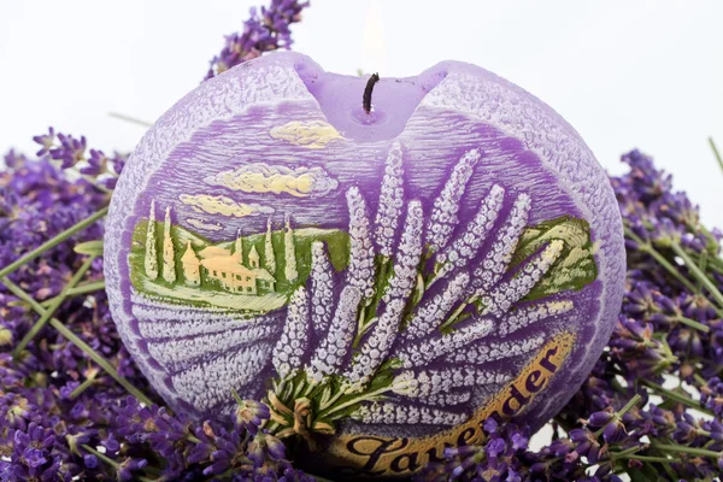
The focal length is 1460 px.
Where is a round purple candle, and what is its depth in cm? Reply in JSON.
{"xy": [365, 256], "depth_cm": 30.5}
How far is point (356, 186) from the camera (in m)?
0.30
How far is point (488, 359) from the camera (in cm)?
31.7
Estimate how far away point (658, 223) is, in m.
0.38
